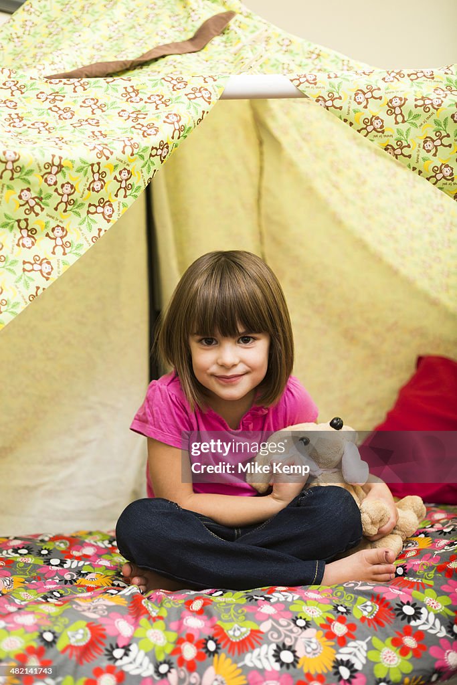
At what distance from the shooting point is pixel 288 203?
76.1 inches

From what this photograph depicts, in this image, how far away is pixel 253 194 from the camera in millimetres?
1950

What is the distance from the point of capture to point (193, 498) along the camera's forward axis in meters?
1.31

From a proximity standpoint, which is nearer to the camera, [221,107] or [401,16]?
[221,107]

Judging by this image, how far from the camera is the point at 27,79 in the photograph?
1232mm

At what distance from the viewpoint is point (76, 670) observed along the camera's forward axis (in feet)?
3.11

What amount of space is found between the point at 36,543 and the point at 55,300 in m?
0.61

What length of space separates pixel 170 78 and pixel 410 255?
0.95 metres

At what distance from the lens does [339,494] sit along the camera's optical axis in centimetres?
127

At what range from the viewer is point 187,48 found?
155 centimetres

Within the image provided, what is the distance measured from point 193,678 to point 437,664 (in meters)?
0.36

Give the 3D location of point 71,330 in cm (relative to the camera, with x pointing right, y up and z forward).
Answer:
(-40, 3, 181)

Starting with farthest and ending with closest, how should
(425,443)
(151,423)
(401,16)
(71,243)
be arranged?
(401,16) → (425,443) → (151,423) → (71,243)

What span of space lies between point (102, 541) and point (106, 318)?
584 mm

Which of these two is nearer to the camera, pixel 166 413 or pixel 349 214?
pixel 166 413

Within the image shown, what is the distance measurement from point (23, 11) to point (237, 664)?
5.14 feet

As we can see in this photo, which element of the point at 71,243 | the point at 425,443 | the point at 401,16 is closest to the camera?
the point at 71,243

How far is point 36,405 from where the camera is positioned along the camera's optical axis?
1750mm

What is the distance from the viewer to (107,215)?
1.14m

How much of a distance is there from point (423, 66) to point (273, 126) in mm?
938

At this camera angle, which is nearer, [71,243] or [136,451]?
[71,243]

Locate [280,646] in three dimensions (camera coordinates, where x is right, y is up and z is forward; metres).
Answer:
(0.07, -0.44, 1.02)

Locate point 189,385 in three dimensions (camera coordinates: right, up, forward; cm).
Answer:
(-7, -8, 135)
